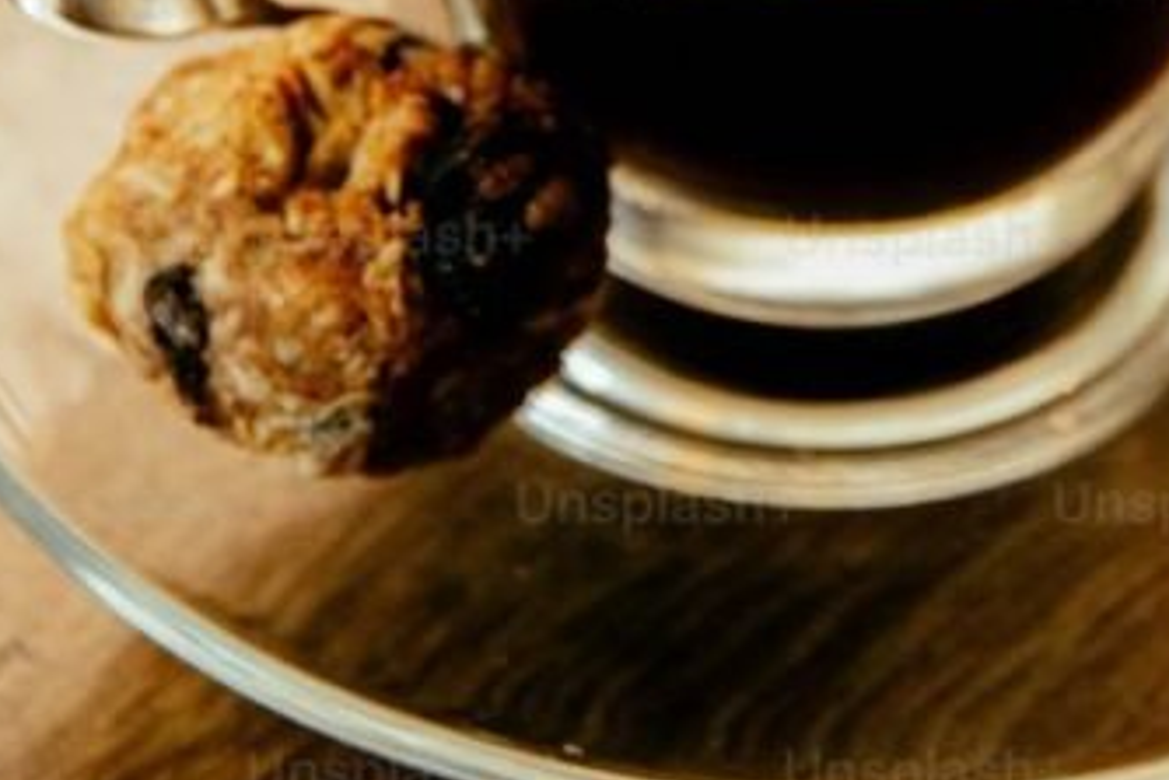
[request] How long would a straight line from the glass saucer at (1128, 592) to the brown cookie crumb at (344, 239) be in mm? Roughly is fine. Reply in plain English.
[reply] Roughly 52 millimeters in a straight line.
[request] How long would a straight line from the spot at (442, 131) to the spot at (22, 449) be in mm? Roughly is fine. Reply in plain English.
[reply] Roughly 33 millimeters in a straight line.
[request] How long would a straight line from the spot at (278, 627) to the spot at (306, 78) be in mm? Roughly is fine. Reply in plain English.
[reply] Roughly 32 millimeters in a straight line.
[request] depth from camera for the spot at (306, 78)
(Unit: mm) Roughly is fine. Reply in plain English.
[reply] 323 millimeters from the camera.
